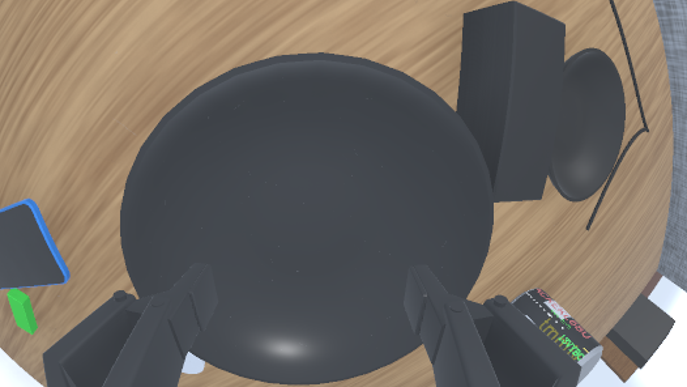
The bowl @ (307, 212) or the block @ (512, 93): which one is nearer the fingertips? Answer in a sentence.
Relative to the fingertips, the closer of the bowl @ (307, 212) and the block @ (512, 93) is the bowl.
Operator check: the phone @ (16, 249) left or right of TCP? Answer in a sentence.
To bring the tool in line with the phone @ (16, 249), nudge it left.
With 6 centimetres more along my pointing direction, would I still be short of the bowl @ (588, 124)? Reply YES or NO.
YES.
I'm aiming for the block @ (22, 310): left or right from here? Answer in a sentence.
Relative to the gripper, the block @ (22, 310) is on the left.
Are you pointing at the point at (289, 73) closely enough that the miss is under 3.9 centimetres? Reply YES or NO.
NO.
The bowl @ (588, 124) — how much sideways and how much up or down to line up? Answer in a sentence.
Lining up the fingers on the bowl @ (588, 124) means moving them 24.6 centimetres right and 6.1 centimetres up.
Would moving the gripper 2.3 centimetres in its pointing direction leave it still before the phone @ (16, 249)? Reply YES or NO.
YES.
